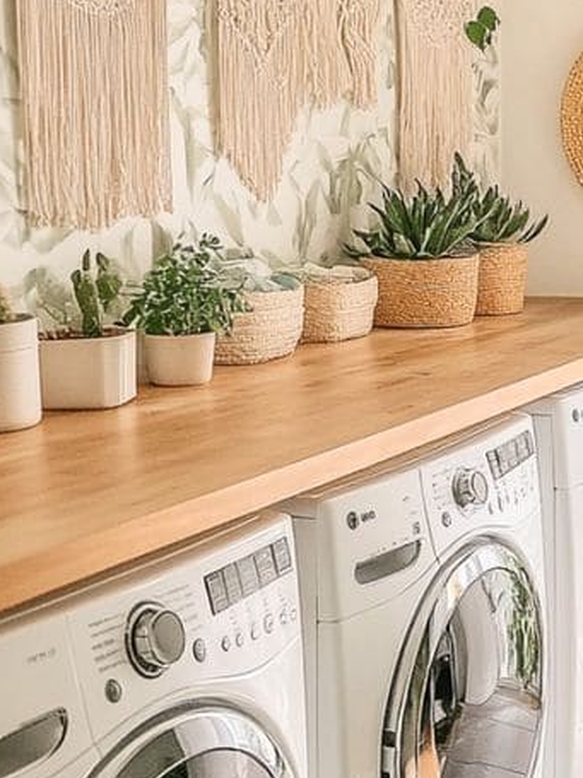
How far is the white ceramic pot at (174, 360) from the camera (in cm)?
255.7
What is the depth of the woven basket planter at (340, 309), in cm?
303.1
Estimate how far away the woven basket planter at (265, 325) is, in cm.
275.6
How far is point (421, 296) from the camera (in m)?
3.246
